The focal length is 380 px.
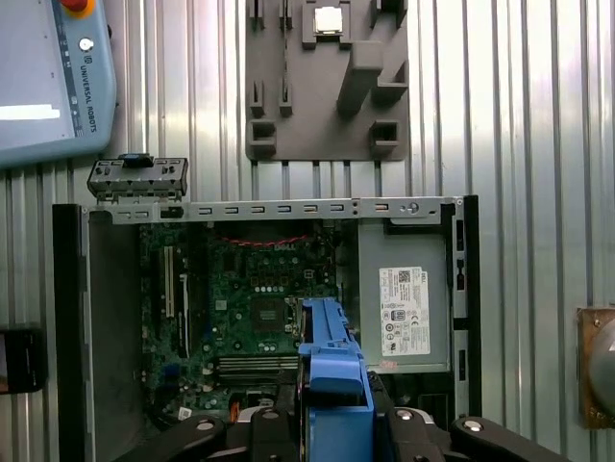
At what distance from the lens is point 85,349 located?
1.048 ft

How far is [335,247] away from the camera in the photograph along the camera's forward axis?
1.552ft

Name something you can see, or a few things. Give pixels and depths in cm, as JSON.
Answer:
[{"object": "blue carrier rails", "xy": [332, 361], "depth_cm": 13.1}, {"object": "grey control pendant", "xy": [47, 87], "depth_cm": 45.0}, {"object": "grey power supply box", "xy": [403, 278], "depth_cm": 33.4}, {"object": "motherboard", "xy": [260, 298], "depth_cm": 47.1}]

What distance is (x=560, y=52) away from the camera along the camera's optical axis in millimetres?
496

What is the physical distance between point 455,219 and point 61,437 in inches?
14.94

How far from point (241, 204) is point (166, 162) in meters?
0.10

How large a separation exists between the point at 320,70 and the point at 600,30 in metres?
0.38

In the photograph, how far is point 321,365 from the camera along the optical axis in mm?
129

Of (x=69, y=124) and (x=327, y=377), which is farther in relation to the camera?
(x=69, y=124)

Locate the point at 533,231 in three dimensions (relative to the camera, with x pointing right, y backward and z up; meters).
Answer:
(0.298, -0.496, 0.005)

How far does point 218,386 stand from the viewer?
46.5 cm

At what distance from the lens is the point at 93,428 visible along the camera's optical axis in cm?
32.1

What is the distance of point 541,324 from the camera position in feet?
1.63

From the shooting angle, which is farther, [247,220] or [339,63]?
[339,63]

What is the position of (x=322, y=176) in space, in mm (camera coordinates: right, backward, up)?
(19, -488, 75)

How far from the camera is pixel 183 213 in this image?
1.033 ft

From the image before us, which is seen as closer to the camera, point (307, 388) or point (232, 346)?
point (307, 388)

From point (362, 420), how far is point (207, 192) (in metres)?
0.41
